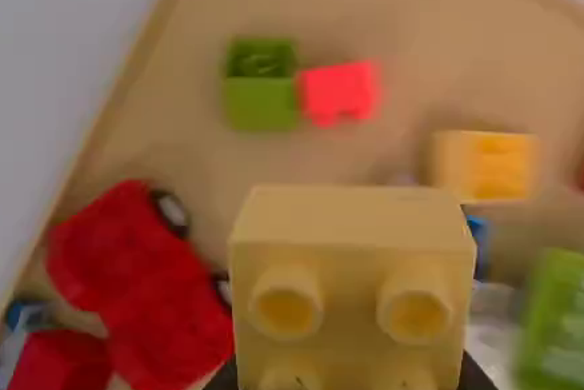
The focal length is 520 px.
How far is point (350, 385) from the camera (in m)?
0.072
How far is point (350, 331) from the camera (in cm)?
6.9
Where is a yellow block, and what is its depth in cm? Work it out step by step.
Location: (355, 303)
Edges: (234, 315), (465, 323)
Span in pixels = sqrt((465 - 234)**2 + (323 - 315)**2) = 231 px
Actual span ~ 3.1 cm
Distance = focal length * actual span / span in pixels = 520 * 3.1 / 231 = 7.0 cm
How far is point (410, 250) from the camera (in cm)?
6.3
